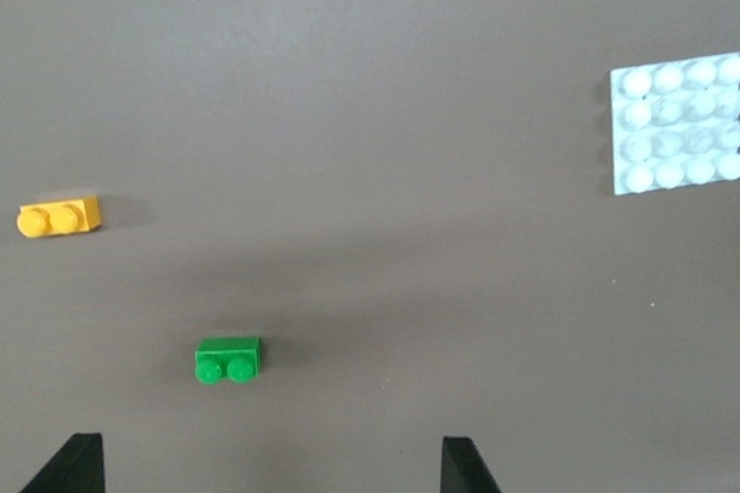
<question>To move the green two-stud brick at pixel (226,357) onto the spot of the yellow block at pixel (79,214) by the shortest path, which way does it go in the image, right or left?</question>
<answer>Left.</answer>
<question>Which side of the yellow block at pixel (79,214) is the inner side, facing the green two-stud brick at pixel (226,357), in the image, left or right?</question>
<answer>Right.</answer>
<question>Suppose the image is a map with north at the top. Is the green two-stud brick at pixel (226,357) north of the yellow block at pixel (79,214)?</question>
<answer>No.</answer>
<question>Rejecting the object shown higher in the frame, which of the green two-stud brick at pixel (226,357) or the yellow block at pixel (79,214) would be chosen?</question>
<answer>The green two-stud brick.</answer>
